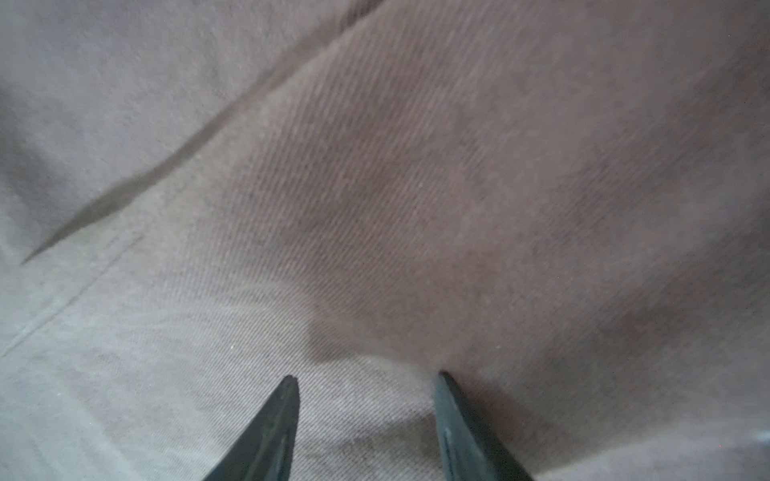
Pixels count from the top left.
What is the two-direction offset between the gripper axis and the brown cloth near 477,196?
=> 0.032 m to the right, 0.063 m up
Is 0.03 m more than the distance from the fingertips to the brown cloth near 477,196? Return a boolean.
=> False
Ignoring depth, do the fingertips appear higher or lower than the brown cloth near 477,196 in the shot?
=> Lower
